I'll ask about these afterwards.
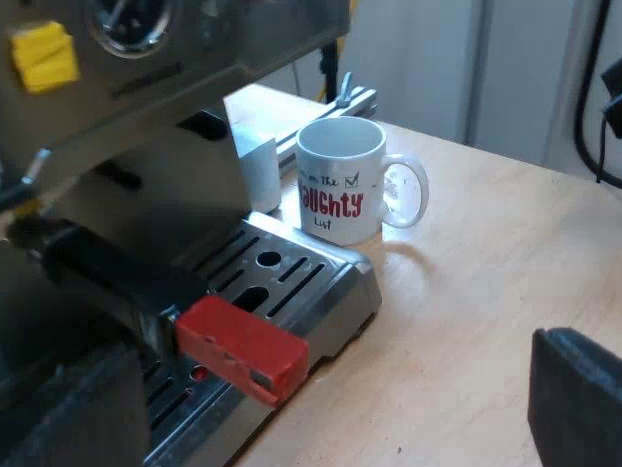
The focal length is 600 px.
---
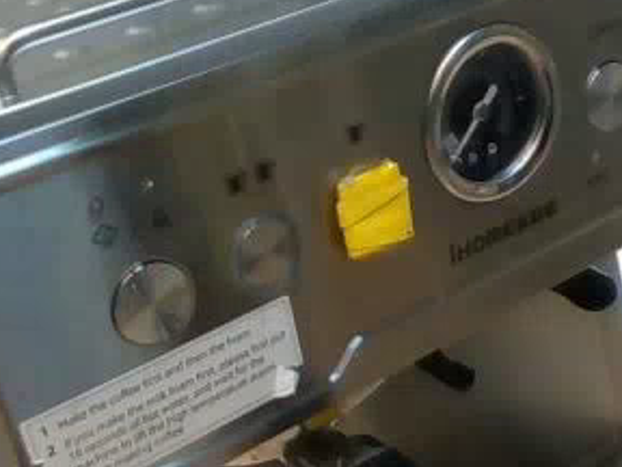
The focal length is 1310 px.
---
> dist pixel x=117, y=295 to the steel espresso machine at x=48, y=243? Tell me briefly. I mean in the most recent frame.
Approximately 0.8 inches.
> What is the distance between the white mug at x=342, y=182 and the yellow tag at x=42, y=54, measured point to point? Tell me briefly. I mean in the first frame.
Somewhere around 13.2 inches.
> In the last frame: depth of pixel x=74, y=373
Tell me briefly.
Somewhere near 11.2 inches.
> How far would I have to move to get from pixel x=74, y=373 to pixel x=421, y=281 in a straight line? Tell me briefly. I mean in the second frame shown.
Straight line: 3.9 inches.
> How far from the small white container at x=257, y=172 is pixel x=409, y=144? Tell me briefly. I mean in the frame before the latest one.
roughly 9.0 inches
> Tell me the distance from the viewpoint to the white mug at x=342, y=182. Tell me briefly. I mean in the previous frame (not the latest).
About 20.6 inches.
